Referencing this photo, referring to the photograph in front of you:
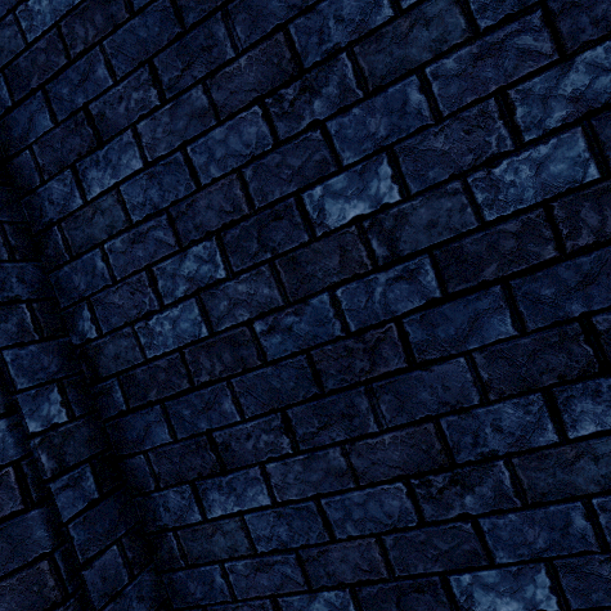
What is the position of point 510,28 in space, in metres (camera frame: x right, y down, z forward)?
(0.63, -0.85, 1.20)

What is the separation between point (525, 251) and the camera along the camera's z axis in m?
1.25

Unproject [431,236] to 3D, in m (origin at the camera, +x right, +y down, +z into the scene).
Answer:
(0.43, -0.24, 1.36)

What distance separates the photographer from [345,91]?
55.7 inches

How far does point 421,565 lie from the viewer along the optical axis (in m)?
1.51

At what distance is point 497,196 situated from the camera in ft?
4.15

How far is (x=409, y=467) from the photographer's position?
4.87ft

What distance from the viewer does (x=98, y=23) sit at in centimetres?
178

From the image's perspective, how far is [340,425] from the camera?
1573 mm

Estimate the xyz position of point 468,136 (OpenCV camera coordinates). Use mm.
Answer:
(531, -544, 1276)

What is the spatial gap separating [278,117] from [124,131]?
715 mm

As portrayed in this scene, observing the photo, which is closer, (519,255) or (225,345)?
(519,255)

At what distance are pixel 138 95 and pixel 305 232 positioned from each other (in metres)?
0.93

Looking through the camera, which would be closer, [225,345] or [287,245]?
[287,245]

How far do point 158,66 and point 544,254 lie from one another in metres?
1.62

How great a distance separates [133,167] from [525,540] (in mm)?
2072

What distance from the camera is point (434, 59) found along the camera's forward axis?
1.29 metres

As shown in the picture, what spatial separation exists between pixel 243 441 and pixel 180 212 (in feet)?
3.22

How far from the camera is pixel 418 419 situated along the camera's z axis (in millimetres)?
1451

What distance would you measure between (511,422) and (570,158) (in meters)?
0.86

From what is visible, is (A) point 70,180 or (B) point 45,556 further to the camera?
(A) point 70,180

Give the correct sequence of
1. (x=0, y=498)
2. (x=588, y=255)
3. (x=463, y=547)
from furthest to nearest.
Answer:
1. (x=0, y=498)
2. (x=463, y=547)
3. (x=588, y=255)

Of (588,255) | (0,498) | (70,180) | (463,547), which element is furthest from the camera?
(70,180)
